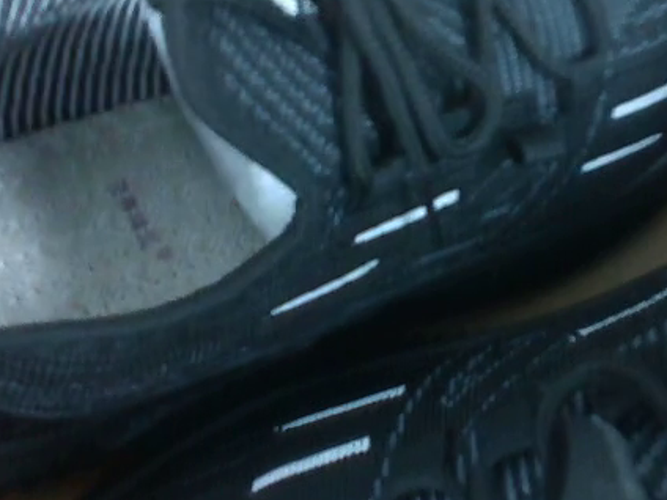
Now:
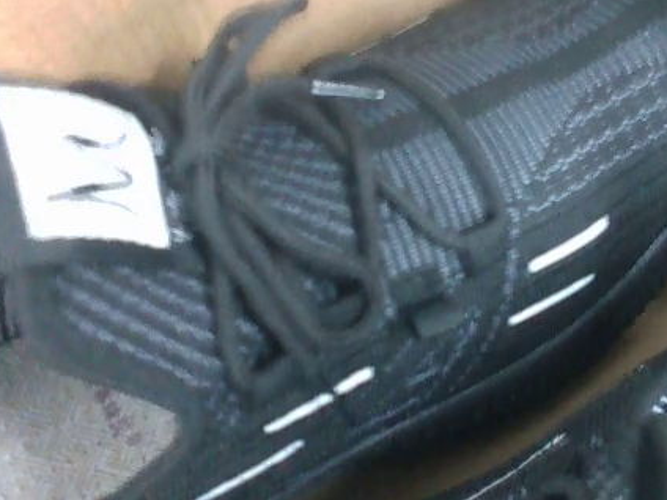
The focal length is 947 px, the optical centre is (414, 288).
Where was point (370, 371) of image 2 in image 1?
[456, 196]
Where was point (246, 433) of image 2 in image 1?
[342, 237]
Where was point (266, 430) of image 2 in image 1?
[356, 239]
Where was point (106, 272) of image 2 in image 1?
[245, 27]
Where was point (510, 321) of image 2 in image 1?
[583, 167]
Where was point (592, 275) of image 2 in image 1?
[659, 135]
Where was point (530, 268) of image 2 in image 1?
[613, 114]
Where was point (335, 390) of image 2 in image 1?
[433, 205]
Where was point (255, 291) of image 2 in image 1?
[385, 79]
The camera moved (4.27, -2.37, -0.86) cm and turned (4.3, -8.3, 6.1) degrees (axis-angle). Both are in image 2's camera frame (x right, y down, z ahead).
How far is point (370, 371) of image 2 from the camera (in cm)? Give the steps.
Same point in image 1: (456, 196)
Lens distortion: small
With the camera's turn undone = (456, 196) rotated by (-4.3, 8.3, -6.1) degrees = (588, 255)
Parallax in x = 588 - 370 = 218 px
Pixels from centre = 588 - 414 = 174 px
Depth = (focal length * move right - pixels from centre * move ahead) / parallax = (947 * 4.27 - 174 * (-0.86)) / 218 = (4043.69 - (-149.64)) / 218 = 4193.33 / 218 = 19.2 cm
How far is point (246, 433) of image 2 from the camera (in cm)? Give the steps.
Same point in image 1: (342, 237)
Lens distortion: small
With the camera's turn undone = (342, 237) rotated by (-4.3, 8.3, -6.1) degrees = (478, 309)
Parallax in x = 478 - 246 = 232 px
Pixels from centre = 478 - 414 = 64 px
Depth = (focal length * move right - pixels from centre * move ahead) / parallax = (947 * 4.27 - 64 * (-0.86)) / 232 = (4043.69 - (-55.04)) / 232 = 4098.73 / 232 = 17.7 cm
